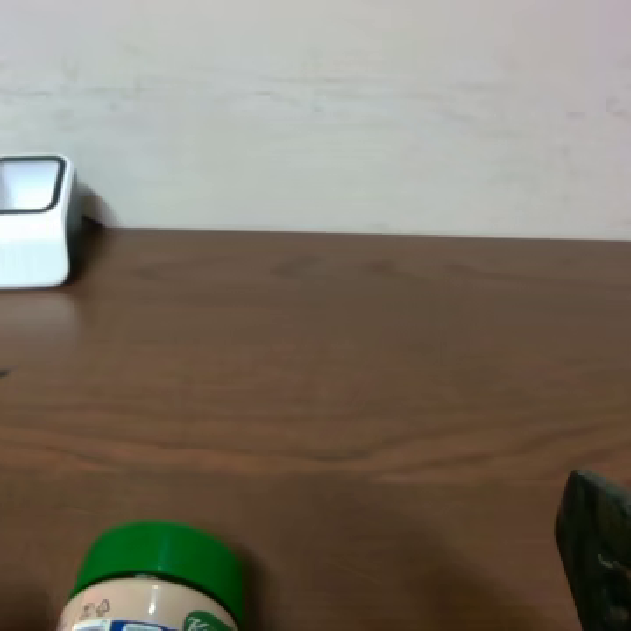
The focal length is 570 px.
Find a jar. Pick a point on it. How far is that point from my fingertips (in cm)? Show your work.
Where the fingertips would meet: pixel (263, 522), depth ≈ 9.5 cm
Jar: pixel (158, 584), depth ≈ 19.3 cm
Ahead = object depth - fingertip depth = 19.3 - 9.5 = 9.8 cm
Right of the fingertips ≈ -3.6 cm
Down from the fingertips ≈ 5.7 cm
Distance = √(ahead² + right² + down²) = √(9.8² + (-3.6)² + 5.7²) = 11.9 cm
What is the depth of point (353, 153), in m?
0.572
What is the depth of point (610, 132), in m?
0.551
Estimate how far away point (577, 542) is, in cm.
8.9
